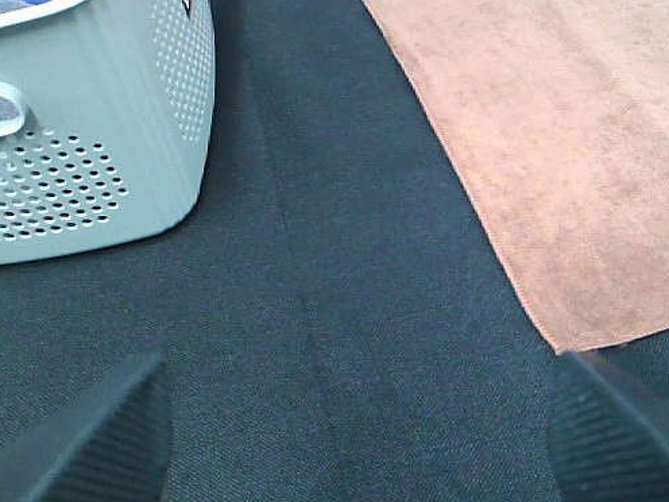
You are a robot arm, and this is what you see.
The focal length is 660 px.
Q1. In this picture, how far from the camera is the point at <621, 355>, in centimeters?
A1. About 38.1 cm.

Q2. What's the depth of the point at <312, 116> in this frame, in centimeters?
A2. Around 54.1 cm.

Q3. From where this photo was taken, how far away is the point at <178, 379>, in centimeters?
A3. Roughly 40.6 cm.

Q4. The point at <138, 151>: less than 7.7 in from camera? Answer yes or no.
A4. no

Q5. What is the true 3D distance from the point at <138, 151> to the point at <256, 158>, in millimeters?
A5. About 120 mm.

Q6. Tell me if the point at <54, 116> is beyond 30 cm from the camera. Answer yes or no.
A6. yes

